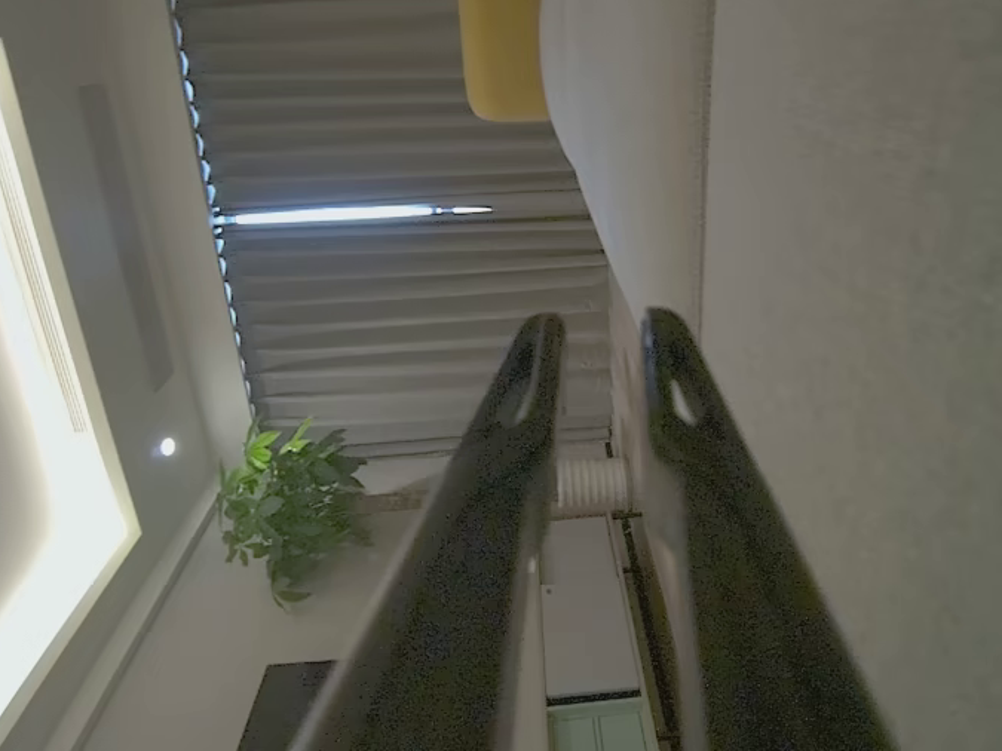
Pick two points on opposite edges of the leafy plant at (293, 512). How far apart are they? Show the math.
True span ≈ 75.0 cm
Opposite edges: (289, 435), (299, 600)
Apparent span = √((299 − 289)² + (600 − 435)²) = 165 px
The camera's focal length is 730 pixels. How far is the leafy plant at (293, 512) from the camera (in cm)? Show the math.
Depth = focal length × true span ÷ apparent span = 730 × 75.0 ÷ 165 = 331.8 cm
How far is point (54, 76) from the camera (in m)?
2.913
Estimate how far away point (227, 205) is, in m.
3.679
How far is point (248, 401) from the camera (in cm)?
400.9
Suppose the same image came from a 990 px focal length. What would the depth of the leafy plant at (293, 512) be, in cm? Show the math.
Depth = focal length × true span ÷ apparent span = 990 × 75.0 ÷ 165 = 450.0 cm
